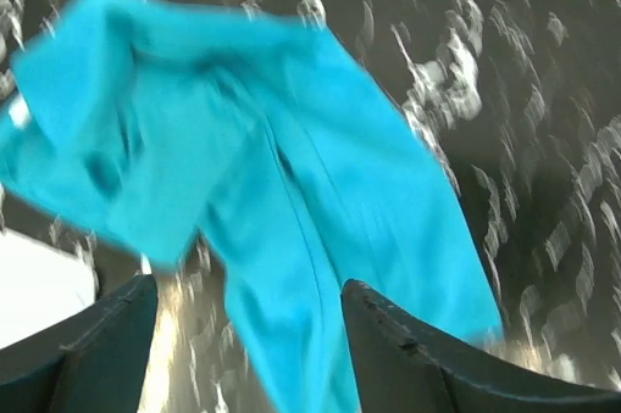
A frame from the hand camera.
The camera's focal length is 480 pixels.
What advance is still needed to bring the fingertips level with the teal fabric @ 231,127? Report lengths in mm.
219
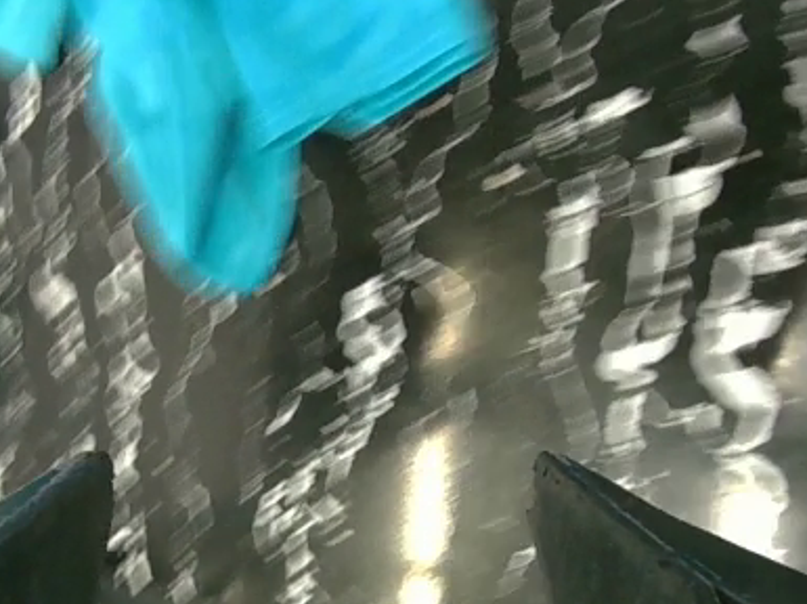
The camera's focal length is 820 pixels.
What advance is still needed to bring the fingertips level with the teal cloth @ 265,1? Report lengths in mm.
317
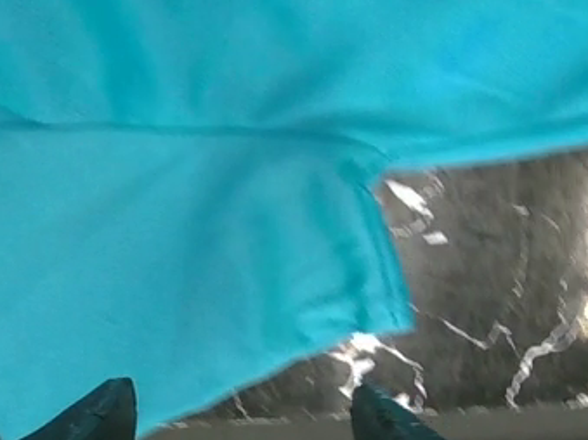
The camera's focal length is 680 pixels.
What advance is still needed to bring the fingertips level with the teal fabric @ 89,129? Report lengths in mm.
85
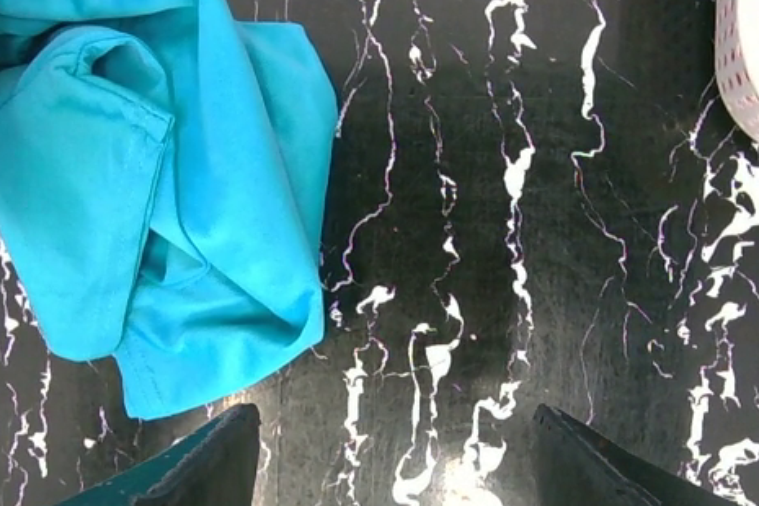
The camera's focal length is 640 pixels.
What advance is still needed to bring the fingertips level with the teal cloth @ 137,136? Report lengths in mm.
175
